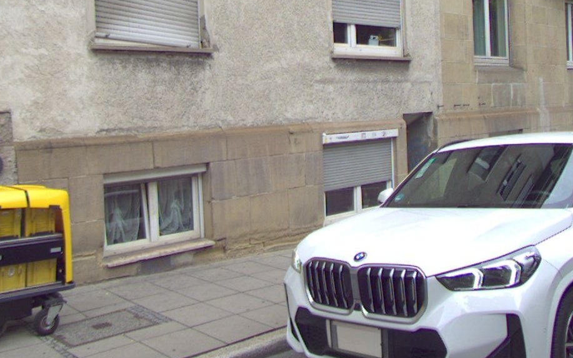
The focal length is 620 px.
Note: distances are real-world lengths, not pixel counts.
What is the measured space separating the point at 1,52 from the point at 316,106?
4508mm

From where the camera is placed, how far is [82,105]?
21.1 feet

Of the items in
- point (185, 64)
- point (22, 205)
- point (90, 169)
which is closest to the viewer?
point (22, 205)

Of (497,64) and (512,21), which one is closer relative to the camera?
(497,64)

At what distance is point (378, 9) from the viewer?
10029 mm

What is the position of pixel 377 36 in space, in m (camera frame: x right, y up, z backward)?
(1.46, 2.25, -10.20)

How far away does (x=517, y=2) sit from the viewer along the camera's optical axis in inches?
523

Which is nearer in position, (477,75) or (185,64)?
(185,64)

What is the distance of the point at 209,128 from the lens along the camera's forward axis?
296 inches

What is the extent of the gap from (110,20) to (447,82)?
6.68 m

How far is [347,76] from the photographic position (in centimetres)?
937

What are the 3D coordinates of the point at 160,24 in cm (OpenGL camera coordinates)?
(-150, 175, -714)

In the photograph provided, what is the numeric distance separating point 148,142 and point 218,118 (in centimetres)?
113

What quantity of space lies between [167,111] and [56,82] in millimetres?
1405

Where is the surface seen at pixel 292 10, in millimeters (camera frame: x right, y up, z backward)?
(80, 2247, -8521)

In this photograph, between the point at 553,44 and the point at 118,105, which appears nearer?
the point at 118,105

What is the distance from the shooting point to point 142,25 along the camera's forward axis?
22.9ft

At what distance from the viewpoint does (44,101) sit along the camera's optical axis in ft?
20.0

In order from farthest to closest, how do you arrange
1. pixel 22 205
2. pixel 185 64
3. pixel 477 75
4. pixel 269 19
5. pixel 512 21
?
1. pixel 512 21
2. pixel 477 75
3. pixel 269 19
4. pixel 185 64
5. pixel 22 205

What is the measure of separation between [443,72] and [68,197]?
25.9 feet

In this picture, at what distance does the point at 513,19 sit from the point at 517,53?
688 millimetres

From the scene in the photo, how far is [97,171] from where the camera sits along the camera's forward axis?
21.3ft

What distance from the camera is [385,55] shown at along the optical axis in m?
9.98
